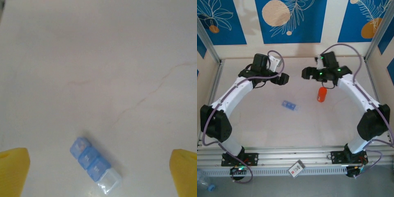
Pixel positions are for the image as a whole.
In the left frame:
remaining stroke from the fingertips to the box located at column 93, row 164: 16cm
